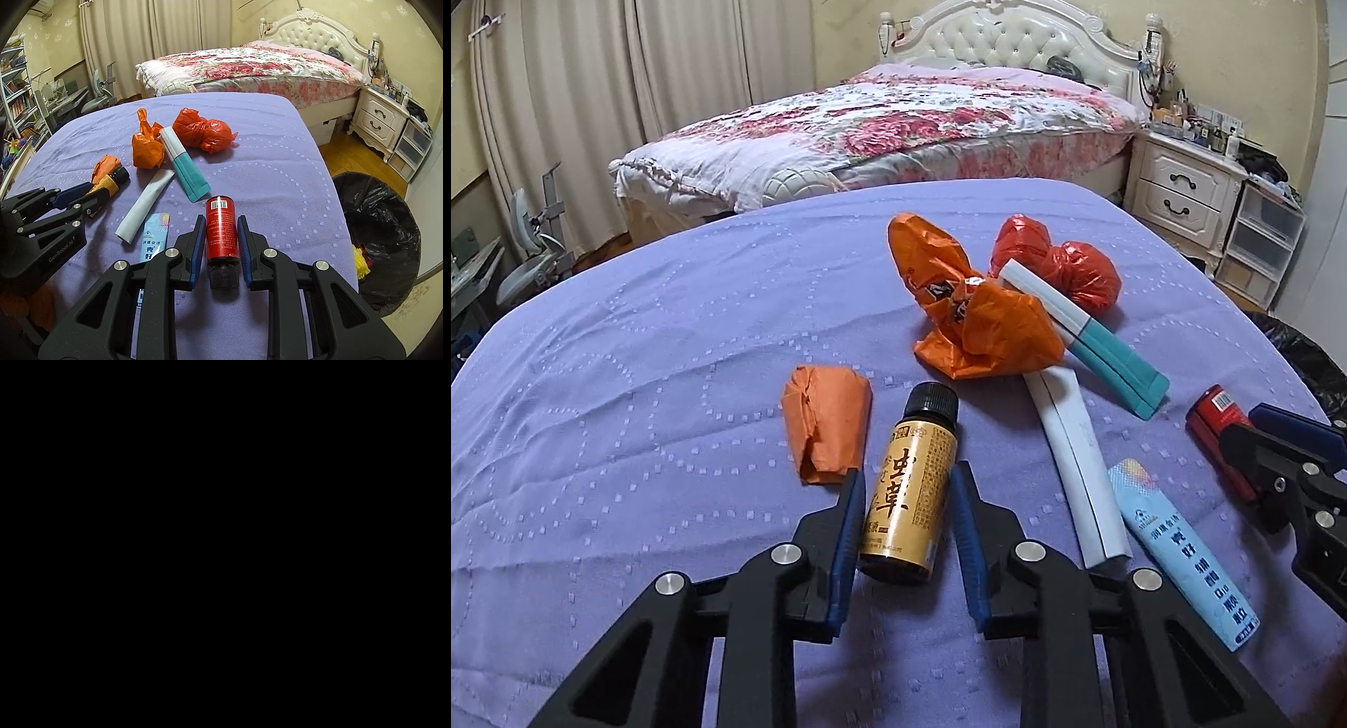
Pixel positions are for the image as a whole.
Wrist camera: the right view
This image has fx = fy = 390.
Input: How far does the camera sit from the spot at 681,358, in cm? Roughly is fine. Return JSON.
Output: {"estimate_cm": 20}
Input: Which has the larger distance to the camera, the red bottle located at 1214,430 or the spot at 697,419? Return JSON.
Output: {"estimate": "spot at 697,419"}
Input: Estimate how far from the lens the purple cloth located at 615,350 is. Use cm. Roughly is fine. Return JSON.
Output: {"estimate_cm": 21}
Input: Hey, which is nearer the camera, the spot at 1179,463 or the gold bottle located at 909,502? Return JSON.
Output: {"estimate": "gold bottle located at 909,502"}
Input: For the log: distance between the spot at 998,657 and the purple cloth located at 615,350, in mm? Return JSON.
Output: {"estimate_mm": 268}
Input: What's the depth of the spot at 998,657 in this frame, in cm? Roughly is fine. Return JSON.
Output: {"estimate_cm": 9}
